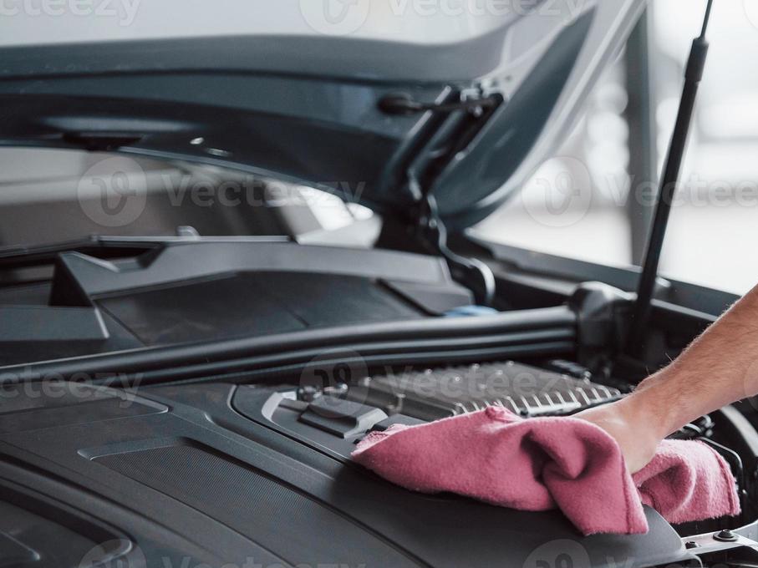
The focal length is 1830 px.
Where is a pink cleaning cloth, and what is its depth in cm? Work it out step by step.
Pixel: (551, 468)
Edge pixels: (360, 444), (735, 494)
Size in pixels = sqrt((735 - 360)**2 + (494 - 444)**2) = 378 px
True size ~ 29.4 cm
Depth = focal length * true size / size in pixels = 1830 * 29.4 / 378 = 142.3 cm
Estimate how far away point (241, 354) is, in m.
1.732
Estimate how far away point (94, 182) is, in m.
1.937
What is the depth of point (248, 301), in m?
1.867
